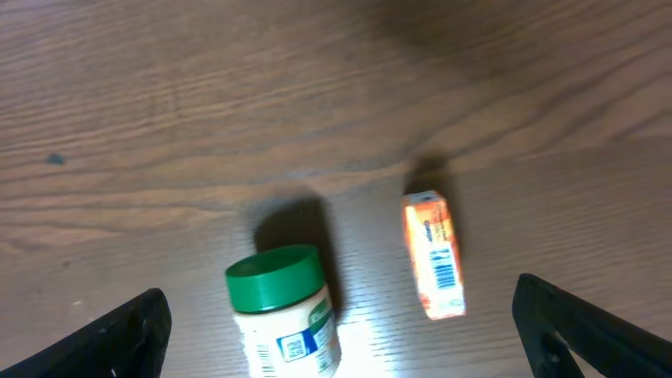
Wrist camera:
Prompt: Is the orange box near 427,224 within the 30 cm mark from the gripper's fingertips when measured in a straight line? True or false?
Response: true

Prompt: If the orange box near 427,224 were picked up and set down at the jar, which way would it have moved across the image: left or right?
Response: left

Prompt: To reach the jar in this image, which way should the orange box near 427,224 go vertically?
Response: down

